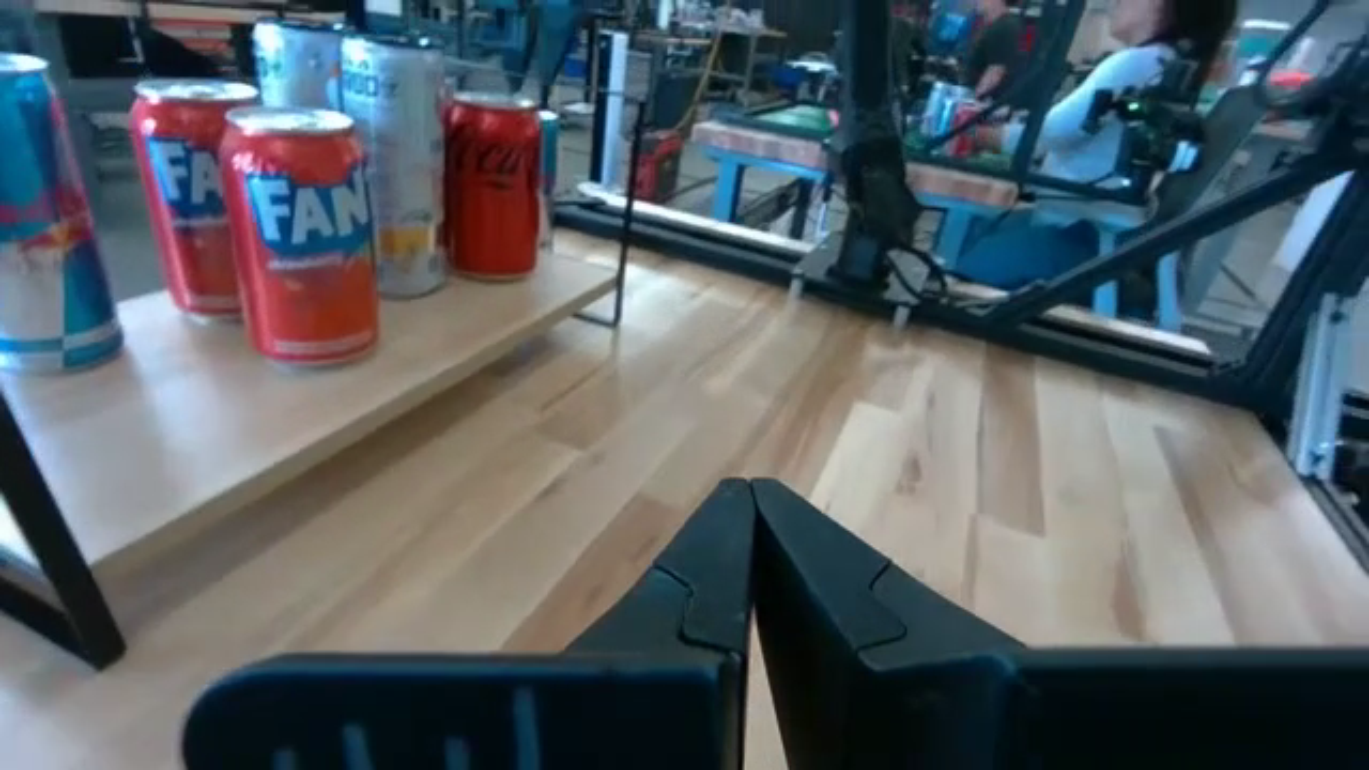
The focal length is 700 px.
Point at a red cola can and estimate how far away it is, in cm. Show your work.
Pixel: (493, 180)
Opposite edges: (493, 95), (493, 279)
Size in pixels = 279 − 95 = 184 px
Physical size ≈ 12.1 cm
Depth = focal length × physical size ÷ size in pixels = 700 × 12.1 ÷ 184 = 46.0 cm
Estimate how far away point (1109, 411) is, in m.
0.570
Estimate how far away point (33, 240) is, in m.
0.299
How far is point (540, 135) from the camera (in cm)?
47.2
